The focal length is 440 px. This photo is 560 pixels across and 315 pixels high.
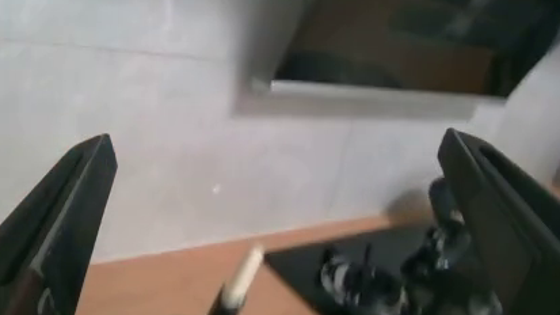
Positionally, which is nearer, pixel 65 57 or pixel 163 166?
pixel 65 57

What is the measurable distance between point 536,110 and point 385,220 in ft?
2.23

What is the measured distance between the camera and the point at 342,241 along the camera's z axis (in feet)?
3.61

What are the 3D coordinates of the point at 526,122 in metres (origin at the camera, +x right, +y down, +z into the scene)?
(0.828, -0.117, 1.551)

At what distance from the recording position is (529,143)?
1.64 meters

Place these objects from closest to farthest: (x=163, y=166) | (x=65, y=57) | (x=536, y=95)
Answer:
1. (x=65, y=57)
2. (x=163, y=166)
3. (x=536, y=95)

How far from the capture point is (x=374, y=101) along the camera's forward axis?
1.08m

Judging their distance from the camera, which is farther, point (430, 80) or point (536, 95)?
point (536, 95)

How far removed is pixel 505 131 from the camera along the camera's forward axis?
4.854 feet

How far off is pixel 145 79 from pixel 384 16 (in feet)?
1.34

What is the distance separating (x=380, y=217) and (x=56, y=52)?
1003mm

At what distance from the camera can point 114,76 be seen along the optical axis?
68.1 centimetres

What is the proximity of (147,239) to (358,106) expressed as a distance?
57.0cm

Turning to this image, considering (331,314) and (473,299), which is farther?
(473,299)

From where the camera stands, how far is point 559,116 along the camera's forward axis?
1665mm

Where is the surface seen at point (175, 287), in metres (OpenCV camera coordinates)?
(-0.187, 0.229, 0.769)

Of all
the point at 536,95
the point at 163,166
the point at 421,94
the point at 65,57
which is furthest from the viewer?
the point at 536,95

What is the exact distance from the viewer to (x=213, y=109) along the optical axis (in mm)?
817

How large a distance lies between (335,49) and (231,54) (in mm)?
185

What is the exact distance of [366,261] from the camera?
1.03 m

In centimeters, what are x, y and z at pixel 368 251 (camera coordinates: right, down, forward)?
(20.9, 22.6, 108.1)

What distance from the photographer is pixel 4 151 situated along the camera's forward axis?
0.62 metres

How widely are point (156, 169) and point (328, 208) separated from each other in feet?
1.72
